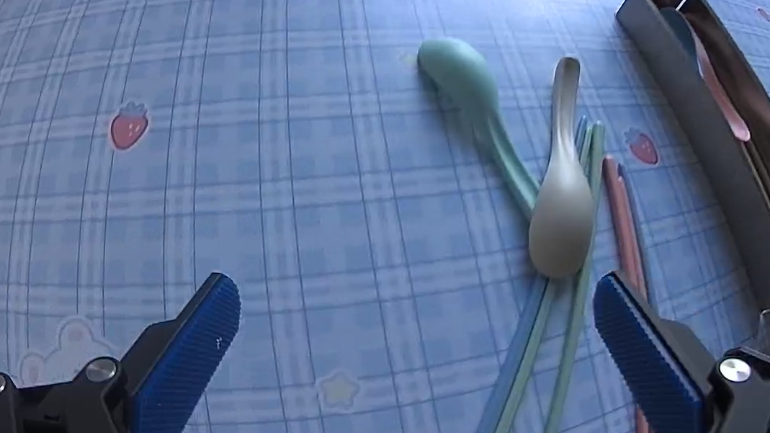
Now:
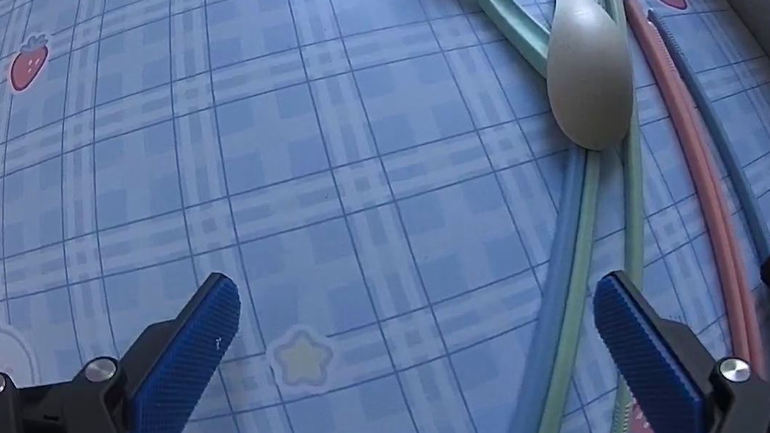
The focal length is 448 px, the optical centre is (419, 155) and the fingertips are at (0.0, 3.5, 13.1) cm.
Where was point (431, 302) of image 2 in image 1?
[428, 365]
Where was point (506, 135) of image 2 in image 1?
[494, 260]
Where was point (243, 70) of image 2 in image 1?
[316, 184]
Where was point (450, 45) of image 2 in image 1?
[467, 187]
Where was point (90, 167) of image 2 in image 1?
[190, 234]
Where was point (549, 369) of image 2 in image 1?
[498, 417]
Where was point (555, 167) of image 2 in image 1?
[524, 287]
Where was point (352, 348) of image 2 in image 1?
[373, 387]
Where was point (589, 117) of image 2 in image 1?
[554, 256]
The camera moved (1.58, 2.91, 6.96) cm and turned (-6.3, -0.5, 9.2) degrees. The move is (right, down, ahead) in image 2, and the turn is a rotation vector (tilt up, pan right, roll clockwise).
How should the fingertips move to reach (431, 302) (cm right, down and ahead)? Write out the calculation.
In image 1: (428, 365)
Lens distortion: too large to triangulate
Depth by eye ≈ 13.0 cm
Right of the camera = (x - centre x) × depth / focal length = (431 - 419) × 13.0 / 448 = 0.3 cm
Down from the camera = (y - centre y) × depth / focal length = (302 - 155) × 13.0 / 448 = 4.3 cm
Offset = (right, down, depth) - fingertips = (0.3, 4.3, 13.0) - (0.0, 3.5, 13.1) = (0.3, 0.8, -0.1) cm
Between the fingers? yes
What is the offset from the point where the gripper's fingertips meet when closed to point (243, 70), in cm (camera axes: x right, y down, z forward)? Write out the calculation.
In image 1: (316, 184)
Lens distortion: too large to triangulate
Depth by eye ≈ 15.3 cm
Right of the camera ≈ -6.4 cm
Down from the camera ≈ -3.1 cm
Offset = (right, down, depth) - fingertips = (-6.4, -3.1, 15.3) - (0.0, 3.5, 13.1) = (-6.4, -6.6, 2.2) cm
Between the fingers? no
